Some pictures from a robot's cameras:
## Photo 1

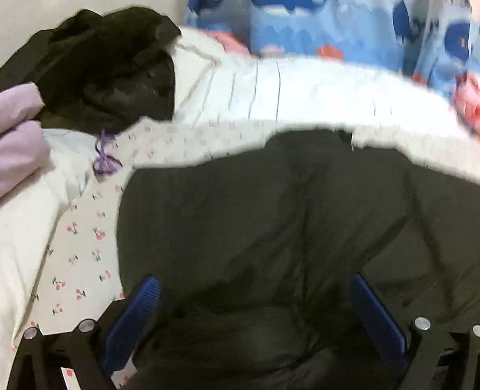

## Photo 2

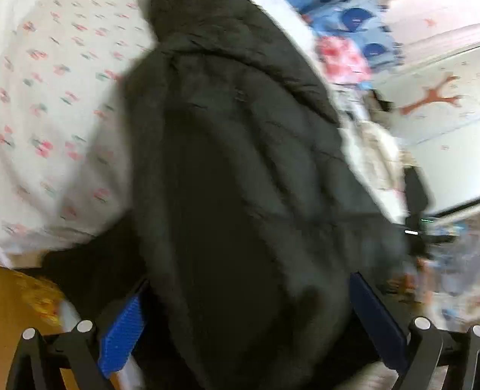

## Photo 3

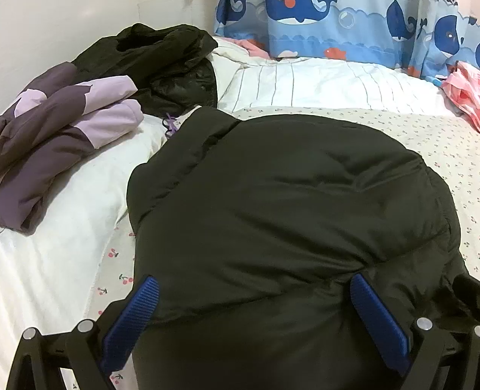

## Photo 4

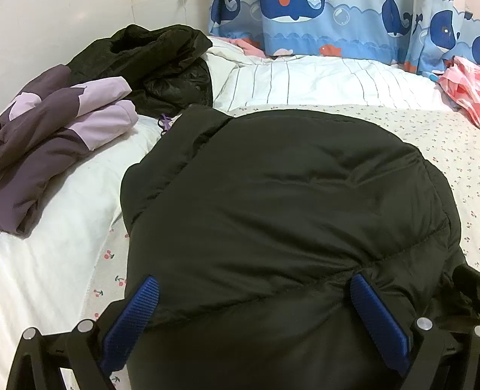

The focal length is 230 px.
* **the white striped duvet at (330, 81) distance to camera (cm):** 62
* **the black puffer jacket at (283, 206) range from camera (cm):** 12
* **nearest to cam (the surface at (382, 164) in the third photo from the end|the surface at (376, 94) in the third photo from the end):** surface at (382, 164) in the third photo from the end
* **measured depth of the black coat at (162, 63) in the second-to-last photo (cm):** 47
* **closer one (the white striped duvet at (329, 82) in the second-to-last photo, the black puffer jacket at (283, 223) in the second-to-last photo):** black puffer jacket
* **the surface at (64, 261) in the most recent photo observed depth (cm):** 20
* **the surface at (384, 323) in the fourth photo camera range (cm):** 6
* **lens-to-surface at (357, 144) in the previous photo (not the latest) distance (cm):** 15
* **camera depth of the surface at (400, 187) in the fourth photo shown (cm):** 12
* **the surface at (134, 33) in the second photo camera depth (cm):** 22
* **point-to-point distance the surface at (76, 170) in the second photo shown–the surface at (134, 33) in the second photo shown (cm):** 20
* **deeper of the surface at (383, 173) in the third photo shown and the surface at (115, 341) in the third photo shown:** surface at (383, 173) in the third photo shown
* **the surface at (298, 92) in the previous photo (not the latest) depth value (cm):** 61
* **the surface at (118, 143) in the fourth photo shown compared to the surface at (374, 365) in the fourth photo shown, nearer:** surface at (374, 365) in the fourth photo shown
